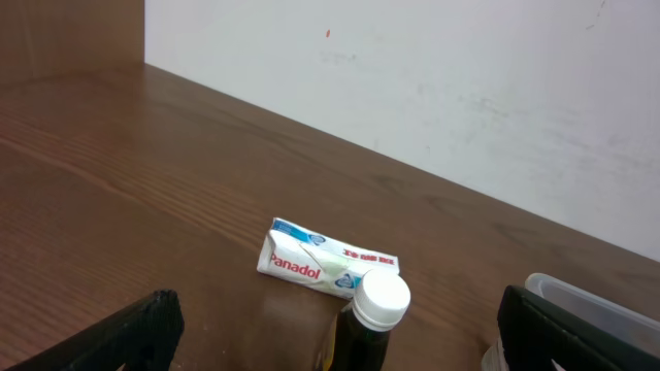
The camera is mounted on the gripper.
Query: How wide is the white cap, so I know how far to open the claw? (in centimetres) Number only.
Result: 2.9
Query: depth of the white cap
(in centimetres) Number only.
Result: 18.3
